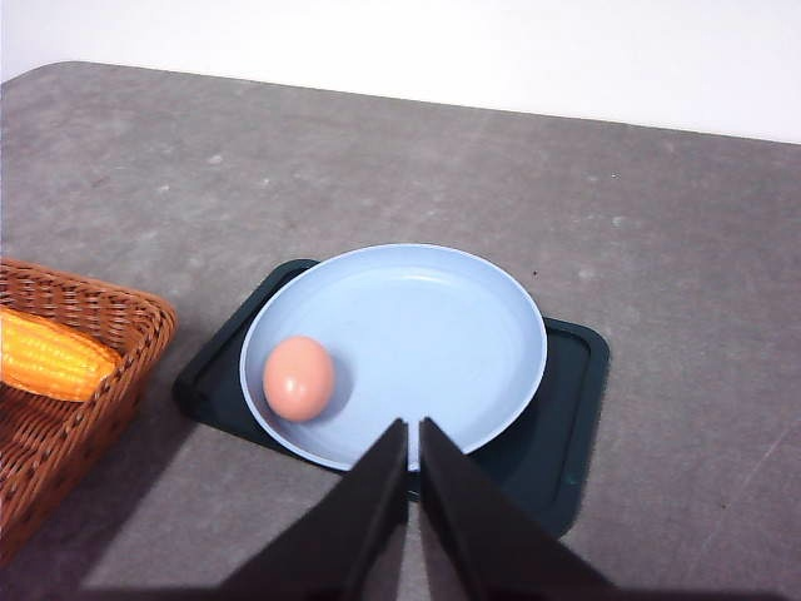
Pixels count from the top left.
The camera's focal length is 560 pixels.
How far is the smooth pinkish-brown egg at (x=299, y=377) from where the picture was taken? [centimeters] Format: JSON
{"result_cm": 33.7}
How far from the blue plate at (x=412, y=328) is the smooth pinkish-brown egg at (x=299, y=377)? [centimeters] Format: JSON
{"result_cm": 9.9}
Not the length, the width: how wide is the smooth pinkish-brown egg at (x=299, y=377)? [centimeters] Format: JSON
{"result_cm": 4.3}
